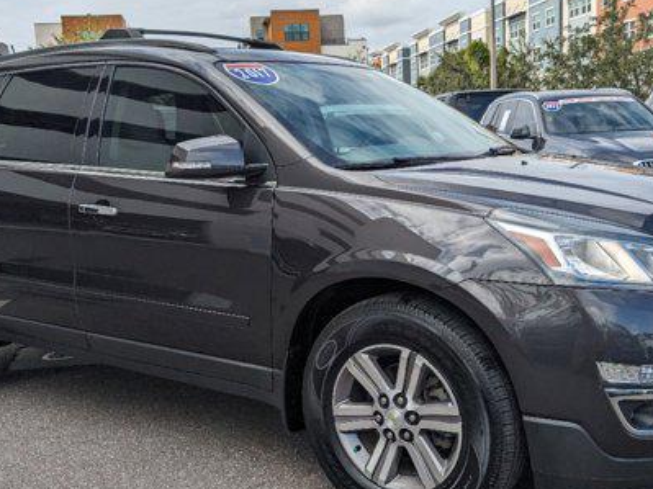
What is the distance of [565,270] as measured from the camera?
2.80 m

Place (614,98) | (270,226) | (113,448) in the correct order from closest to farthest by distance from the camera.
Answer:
(270,226)
(113,448)
(614,98)

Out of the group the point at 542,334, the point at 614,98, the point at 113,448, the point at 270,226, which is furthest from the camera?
the point at 614,98

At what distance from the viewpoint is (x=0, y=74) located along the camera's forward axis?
4715 mm

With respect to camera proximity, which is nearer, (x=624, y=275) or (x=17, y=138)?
(x=624, y=275)

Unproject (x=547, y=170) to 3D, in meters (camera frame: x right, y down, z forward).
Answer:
(0.88, -0.29, 3.59)

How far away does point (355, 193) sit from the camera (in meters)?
3.25

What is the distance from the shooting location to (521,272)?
284 centimetres

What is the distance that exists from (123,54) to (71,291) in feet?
3.62

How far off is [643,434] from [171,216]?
78.4 inches

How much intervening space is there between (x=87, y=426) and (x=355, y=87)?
2093mm

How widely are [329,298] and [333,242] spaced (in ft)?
0.76

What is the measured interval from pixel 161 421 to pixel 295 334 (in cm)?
135

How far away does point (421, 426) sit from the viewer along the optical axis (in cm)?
306

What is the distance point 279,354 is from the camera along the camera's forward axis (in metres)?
3.44

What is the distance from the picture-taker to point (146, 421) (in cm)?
444

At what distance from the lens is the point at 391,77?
15.8ft

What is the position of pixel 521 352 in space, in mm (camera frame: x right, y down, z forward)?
(609, 338, 2817)

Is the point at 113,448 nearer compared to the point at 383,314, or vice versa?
the point at 383,314

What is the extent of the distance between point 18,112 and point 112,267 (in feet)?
3.70

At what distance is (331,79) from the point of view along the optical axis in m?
4.16

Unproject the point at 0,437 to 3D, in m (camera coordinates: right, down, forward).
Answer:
(-1.56, 0.92, 4.31)

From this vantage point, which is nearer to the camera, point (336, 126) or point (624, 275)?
point (624, 275)
